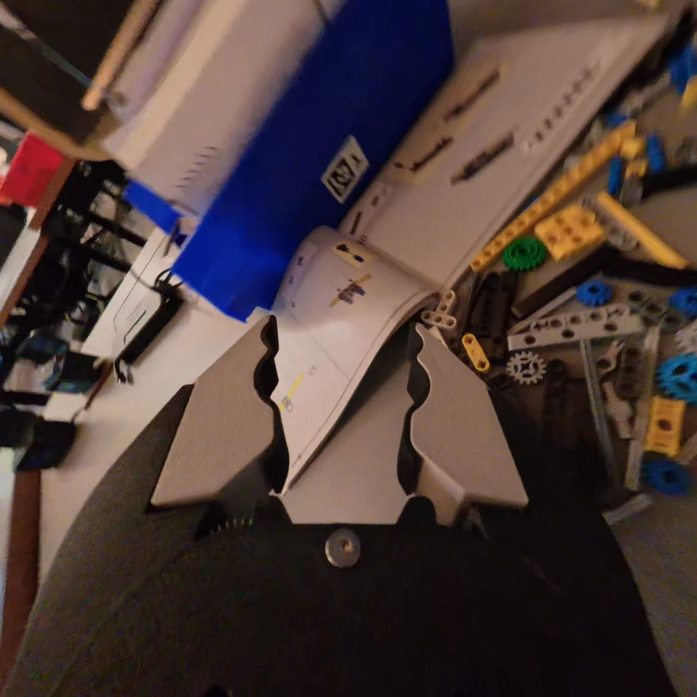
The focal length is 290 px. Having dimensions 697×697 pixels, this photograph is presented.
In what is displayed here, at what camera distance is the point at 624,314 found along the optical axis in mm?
137

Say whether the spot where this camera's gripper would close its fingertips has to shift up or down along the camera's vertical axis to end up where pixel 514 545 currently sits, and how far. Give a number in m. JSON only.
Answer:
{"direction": "down", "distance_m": 0.051}

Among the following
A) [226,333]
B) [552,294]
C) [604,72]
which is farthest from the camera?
[226,333]

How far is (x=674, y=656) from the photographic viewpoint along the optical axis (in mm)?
105

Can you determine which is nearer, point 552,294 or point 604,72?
point 552,294

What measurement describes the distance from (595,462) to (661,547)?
0.112 ft

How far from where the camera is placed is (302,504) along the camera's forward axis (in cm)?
20.7

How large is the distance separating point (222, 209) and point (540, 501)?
0.708 ft

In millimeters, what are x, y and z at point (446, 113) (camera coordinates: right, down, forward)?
(78, -187, 233)

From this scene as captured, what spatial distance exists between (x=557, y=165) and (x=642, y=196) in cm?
5.0

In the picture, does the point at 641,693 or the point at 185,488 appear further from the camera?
the point at 185,488

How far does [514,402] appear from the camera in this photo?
150 millimetres

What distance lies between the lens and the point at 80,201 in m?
1.346

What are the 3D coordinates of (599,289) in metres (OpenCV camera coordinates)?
(0.123, -0.029, 0.143)

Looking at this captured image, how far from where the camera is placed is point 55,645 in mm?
43

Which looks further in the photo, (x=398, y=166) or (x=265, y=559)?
(x=398, y=166)

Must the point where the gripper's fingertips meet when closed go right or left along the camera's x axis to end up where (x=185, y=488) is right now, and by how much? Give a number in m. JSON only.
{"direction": "left", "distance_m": 0.035}

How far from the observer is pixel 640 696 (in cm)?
3.9

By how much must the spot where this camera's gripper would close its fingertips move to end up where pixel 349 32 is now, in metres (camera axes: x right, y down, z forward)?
(0.000, -0.181, 0.028)

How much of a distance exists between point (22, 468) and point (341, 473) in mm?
554

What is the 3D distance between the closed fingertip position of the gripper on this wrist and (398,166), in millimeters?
170

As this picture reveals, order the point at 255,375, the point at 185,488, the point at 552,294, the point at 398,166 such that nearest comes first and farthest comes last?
the point at 185,488 < the point at 255,375 < the point at 552,294 < the point at 398,166

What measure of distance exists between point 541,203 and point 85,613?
232 mm

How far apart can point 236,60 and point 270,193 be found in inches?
2.65

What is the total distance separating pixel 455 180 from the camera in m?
0.208

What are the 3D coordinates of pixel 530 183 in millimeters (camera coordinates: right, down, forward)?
(110, -99, 176)

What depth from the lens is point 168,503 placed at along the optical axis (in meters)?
0.060
